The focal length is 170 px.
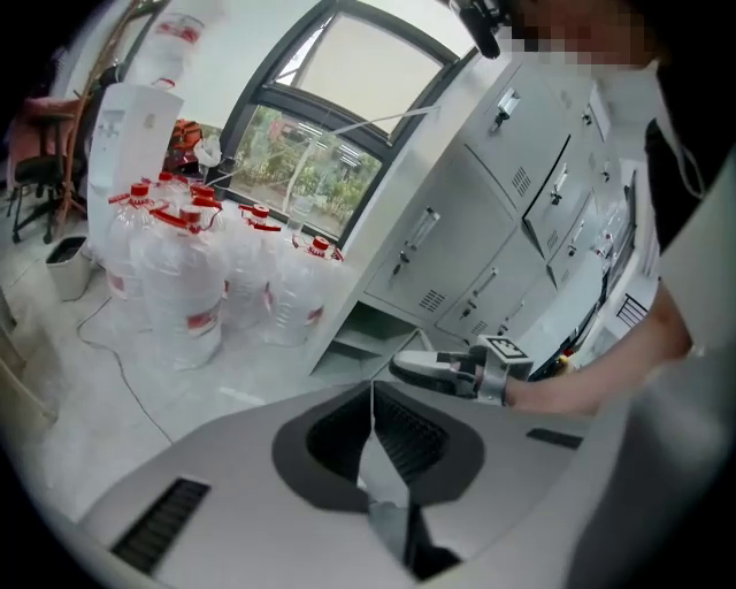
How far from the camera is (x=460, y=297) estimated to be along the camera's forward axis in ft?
1.750

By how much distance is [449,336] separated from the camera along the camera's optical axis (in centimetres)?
62.2

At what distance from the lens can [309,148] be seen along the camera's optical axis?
805 millimetres

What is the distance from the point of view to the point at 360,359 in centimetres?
89.3

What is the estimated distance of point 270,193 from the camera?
0.939m

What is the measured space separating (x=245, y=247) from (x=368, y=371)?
2.413 ft

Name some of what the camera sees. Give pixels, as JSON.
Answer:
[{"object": "window", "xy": [327, 138]}]

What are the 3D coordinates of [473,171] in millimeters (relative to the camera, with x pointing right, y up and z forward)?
(260, 308, 343)

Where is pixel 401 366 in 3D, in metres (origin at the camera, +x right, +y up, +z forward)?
(0.042, -0.093, 0.213)

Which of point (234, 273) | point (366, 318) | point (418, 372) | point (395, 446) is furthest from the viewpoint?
point (366, 318)

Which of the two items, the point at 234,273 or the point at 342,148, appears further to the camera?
the point at 342,148

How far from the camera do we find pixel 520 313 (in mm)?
634

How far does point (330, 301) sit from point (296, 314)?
16.6 cm

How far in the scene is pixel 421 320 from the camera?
22.12 inches

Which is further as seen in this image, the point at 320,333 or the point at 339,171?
the point at 339,171

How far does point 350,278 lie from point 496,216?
474mm

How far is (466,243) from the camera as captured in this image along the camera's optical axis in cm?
43.9

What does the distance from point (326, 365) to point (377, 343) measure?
0.890ft
